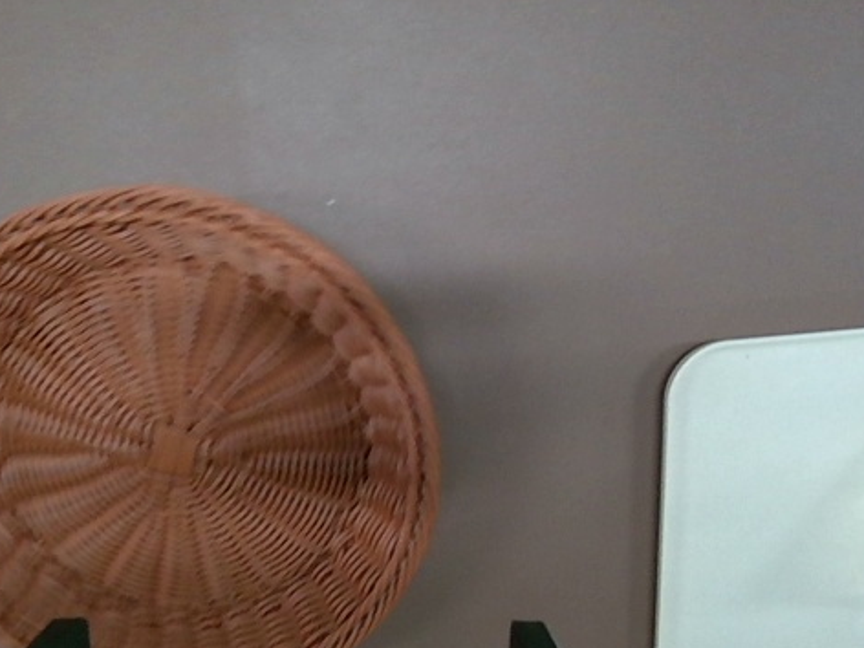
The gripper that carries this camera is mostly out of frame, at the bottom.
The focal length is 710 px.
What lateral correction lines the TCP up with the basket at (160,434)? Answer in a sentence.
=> Compared with the fingertips, the basket sits off to the side by 10.2cm to the left.
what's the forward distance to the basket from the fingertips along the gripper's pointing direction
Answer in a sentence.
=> Counting only the direction the gripper points, the basket is ahead of the jaw tips by 25.4cm.
